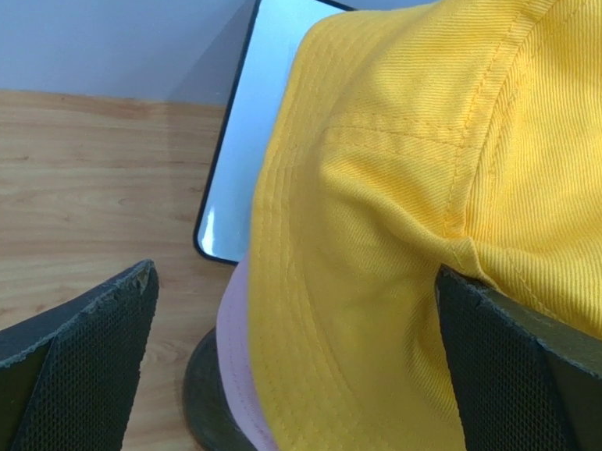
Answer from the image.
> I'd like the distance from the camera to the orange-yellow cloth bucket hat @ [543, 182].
132 millimetres
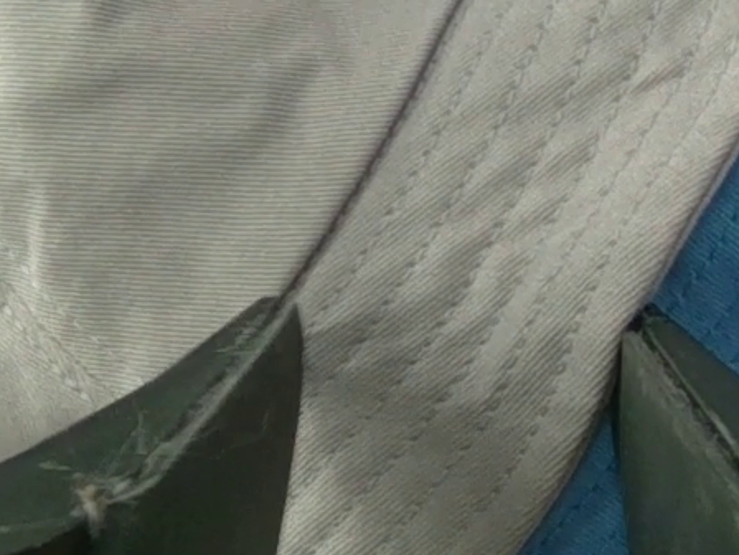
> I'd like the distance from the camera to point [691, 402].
100 millimetres
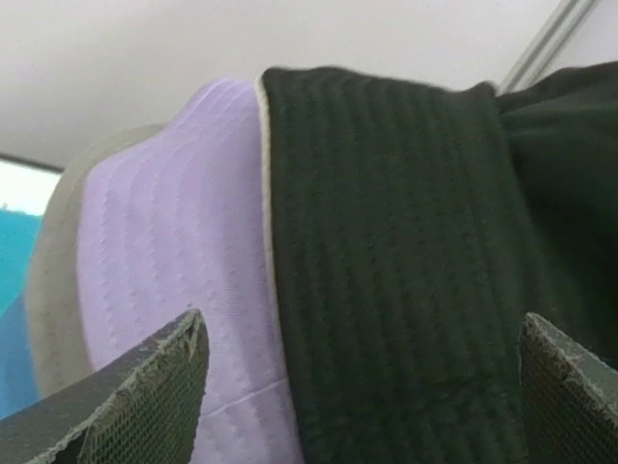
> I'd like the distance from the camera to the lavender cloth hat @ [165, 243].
208 millimetres
